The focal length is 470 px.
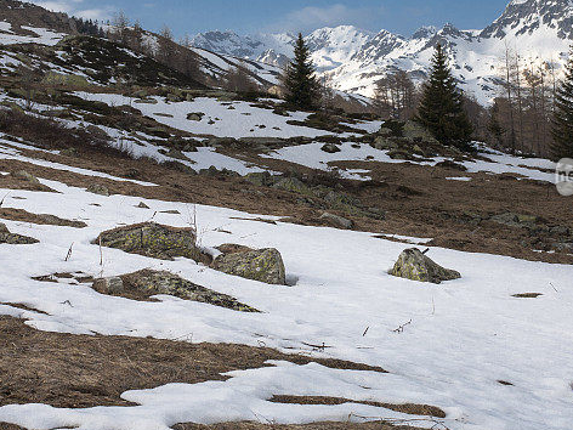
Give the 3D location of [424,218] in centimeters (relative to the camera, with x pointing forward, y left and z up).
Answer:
(1764, -531, -10)

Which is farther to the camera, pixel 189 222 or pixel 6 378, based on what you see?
pixel 189 222

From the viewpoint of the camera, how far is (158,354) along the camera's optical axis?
411 cm

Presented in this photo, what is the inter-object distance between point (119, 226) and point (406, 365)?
604 cm

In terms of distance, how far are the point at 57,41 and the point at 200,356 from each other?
8360cm

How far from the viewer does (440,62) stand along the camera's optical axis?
43480 mm

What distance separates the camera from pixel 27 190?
11523mm

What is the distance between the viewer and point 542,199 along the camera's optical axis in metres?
21.8

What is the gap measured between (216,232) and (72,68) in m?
54.8

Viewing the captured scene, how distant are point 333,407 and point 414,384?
3.72 feet

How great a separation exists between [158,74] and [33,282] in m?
68.1

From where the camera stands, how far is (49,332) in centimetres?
437

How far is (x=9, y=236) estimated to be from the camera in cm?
741

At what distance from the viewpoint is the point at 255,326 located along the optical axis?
5.43m

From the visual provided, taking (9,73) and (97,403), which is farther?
(9,73)

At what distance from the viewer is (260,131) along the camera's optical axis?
36.6 m

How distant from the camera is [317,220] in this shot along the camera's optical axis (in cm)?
1348

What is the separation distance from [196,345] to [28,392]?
62.1 inches

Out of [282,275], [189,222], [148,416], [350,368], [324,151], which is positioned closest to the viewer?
[148,416]

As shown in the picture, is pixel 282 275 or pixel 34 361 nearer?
pixel 34 361

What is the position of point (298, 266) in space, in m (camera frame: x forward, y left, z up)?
(8.77, -0.24, -0.92)

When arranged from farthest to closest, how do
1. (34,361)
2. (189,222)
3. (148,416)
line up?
(189,222), (34,361), (148,416)

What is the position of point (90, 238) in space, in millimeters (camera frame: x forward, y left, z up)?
(8228, 3178, -357)
